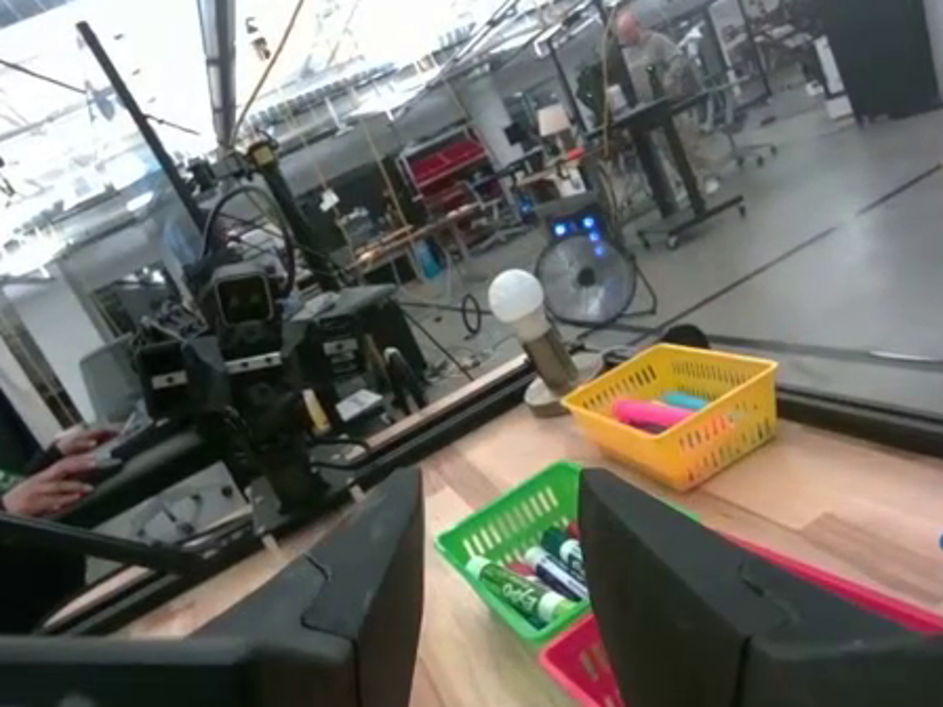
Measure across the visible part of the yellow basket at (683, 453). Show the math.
Physical span ~ 13.6 cm
Edges: (608, 452), (770, 362)
Span in the image = sqrt((770 - 608)**2 + (452 - 362)**2) = 185 px
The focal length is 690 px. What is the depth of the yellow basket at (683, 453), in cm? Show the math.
Distance = focal length * physical span / span in the image = 690 * 13.6 / 185 = 50.7 cm
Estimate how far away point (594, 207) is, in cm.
458.2
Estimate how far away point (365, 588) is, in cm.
6.7
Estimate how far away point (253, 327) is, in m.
0.584
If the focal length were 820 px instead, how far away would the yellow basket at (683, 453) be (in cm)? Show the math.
Distance = focal length * physical span / span in the image = 820 * 13.6 / 185 = 60.3 cm
